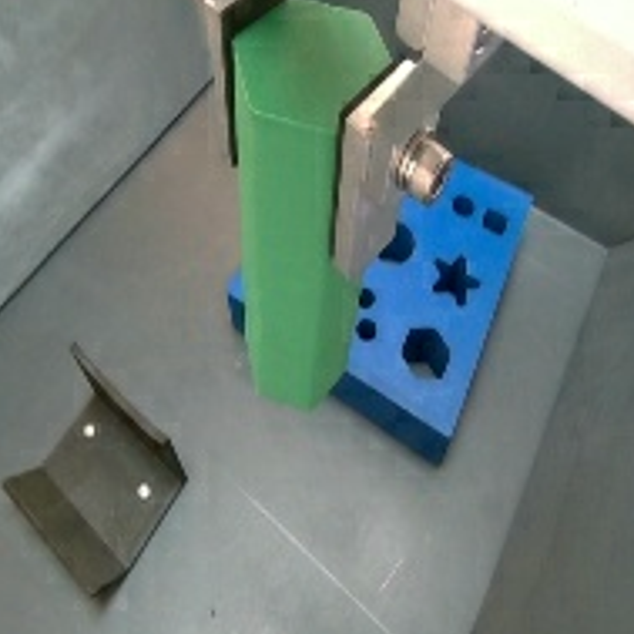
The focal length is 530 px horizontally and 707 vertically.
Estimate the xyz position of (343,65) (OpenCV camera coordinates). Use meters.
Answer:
(0.006, -0.043, 0.119)

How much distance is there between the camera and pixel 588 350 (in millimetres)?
519

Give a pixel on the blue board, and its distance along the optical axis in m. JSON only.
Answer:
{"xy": [447, 290], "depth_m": 0.550}

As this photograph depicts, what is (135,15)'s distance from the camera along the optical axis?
64.9 centimetres

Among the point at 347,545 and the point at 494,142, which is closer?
the point at 347,545

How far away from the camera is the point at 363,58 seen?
0.394 feet

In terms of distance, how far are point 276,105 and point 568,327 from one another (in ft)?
1.68

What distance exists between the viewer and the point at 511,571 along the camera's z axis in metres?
0.43

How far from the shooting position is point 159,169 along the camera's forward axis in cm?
64.5

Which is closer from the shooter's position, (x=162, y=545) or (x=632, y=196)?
(x=162, y=545)

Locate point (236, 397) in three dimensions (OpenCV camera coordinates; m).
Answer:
(-0.080, 0.060, 0.518)

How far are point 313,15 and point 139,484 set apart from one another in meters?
0.42

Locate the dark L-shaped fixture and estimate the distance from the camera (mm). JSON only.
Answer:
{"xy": [95, 474], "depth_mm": 477}

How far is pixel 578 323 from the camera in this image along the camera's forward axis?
55.0 centimetres

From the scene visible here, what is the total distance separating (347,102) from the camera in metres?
0.11

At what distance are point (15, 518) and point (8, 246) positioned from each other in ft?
0.76

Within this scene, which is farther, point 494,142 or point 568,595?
point 494,142

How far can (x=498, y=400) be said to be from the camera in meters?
0.52

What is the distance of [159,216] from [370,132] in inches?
21.79
